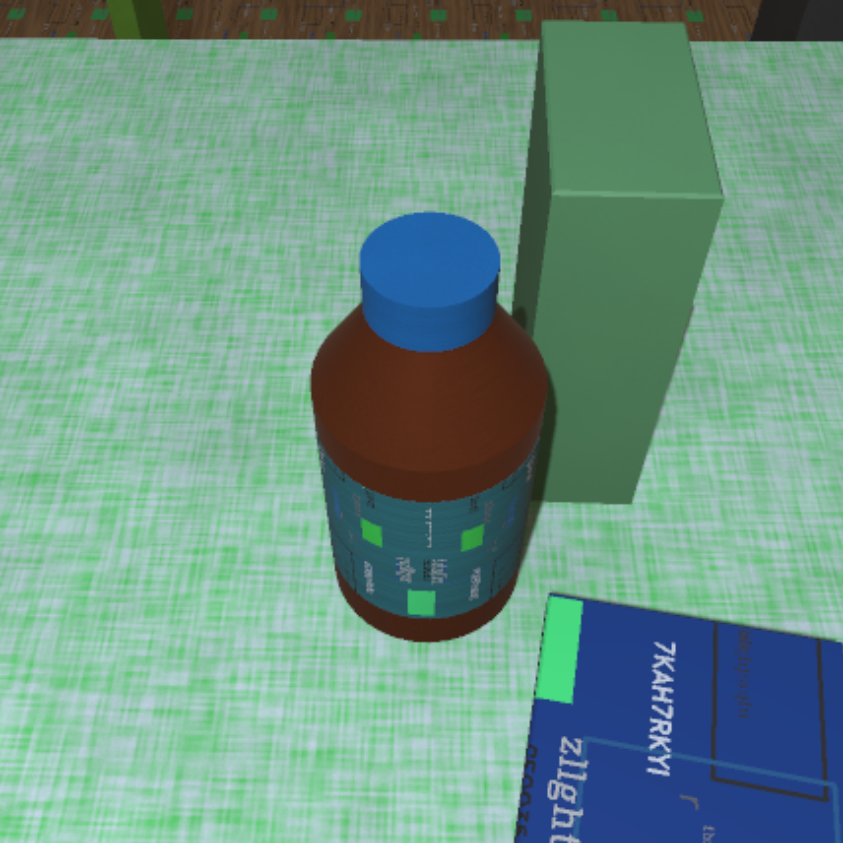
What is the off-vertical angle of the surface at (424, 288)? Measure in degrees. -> 90
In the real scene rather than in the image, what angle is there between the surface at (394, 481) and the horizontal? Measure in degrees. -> 90
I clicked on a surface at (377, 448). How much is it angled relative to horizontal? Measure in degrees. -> 57
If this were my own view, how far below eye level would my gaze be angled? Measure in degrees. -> 51
